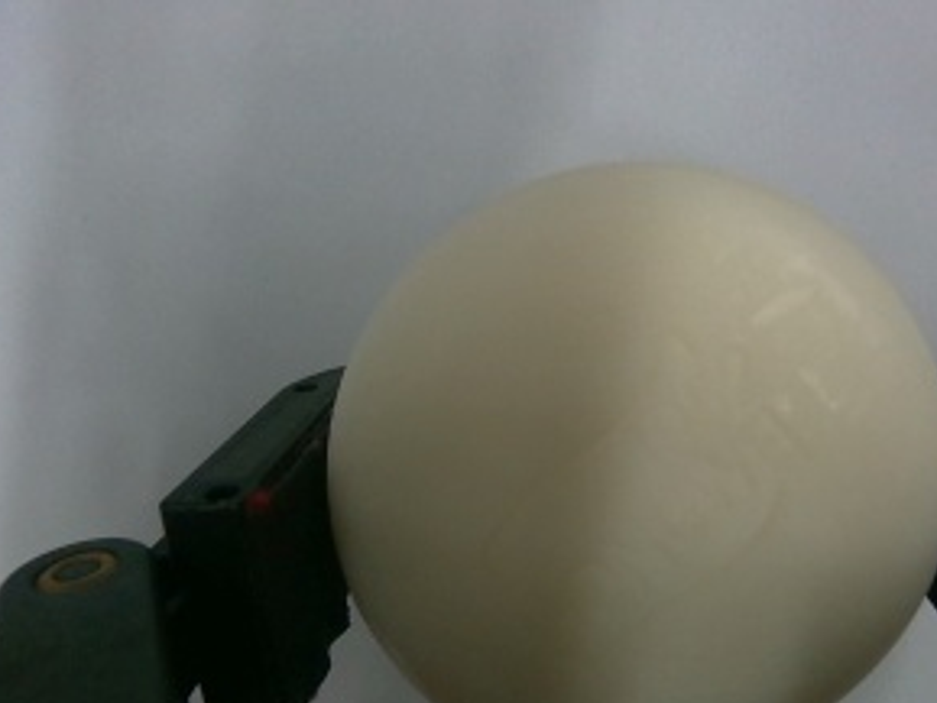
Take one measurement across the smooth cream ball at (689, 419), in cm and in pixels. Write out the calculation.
Actual size ≈ 6.4 cm
Edge pixels: (420, 689), (858, 251)
Size in pixels = √((858 - 420)² + (689 - 251)²) = 619 px
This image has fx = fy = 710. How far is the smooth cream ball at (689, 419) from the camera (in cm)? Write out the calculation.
Distance from the camera = focal length × actual size / size in pixels = 710 × 6.4 / 619 = 7.3 cm
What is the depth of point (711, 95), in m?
0.10
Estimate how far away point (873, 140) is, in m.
0.10
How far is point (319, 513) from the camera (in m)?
0.08
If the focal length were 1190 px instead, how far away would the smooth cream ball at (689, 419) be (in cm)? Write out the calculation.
Distance from the camera = focal length × actual size / size in pixels = 1190 × 6.4 / 619 = 12.3 cm
